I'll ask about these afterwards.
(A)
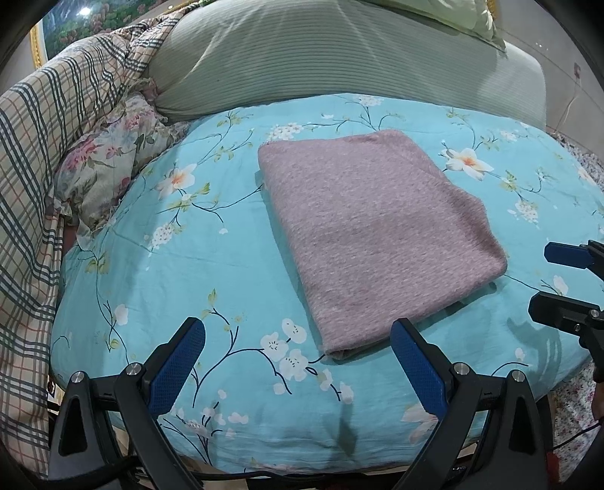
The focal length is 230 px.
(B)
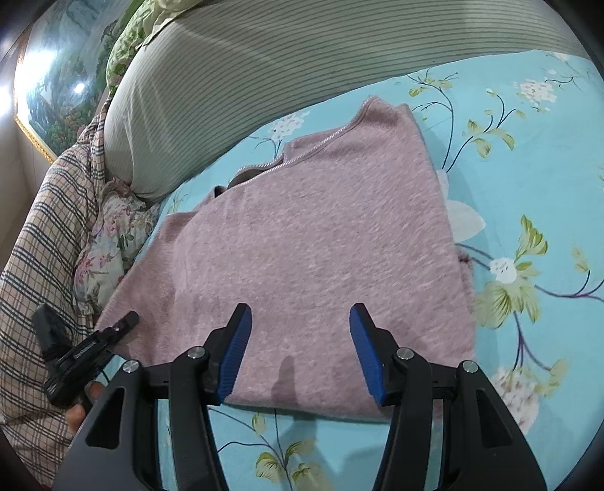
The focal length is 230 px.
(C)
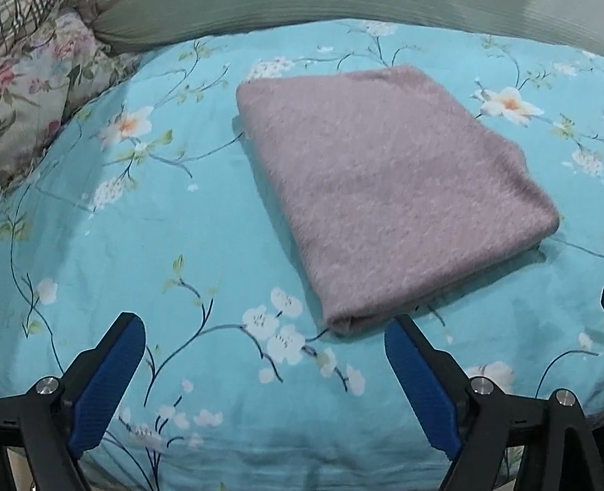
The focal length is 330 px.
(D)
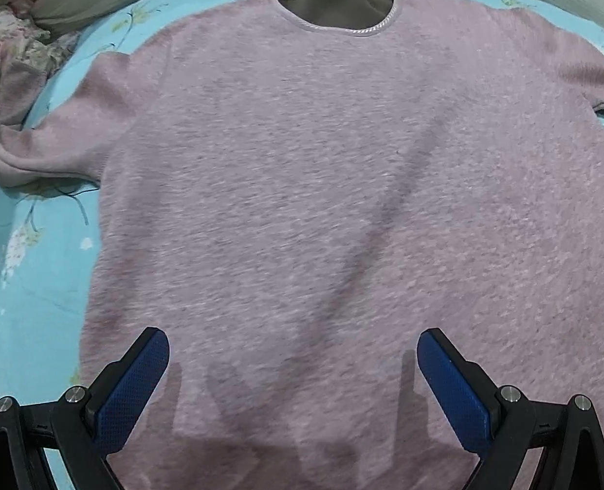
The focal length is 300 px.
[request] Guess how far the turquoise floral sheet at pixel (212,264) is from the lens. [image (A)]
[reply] Approx. 262 mm
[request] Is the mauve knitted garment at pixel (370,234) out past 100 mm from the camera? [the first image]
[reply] Yes
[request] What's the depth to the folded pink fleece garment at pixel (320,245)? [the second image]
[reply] Approx. 190 mm
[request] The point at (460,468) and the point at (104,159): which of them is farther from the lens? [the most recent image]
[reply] The point at (104,159)
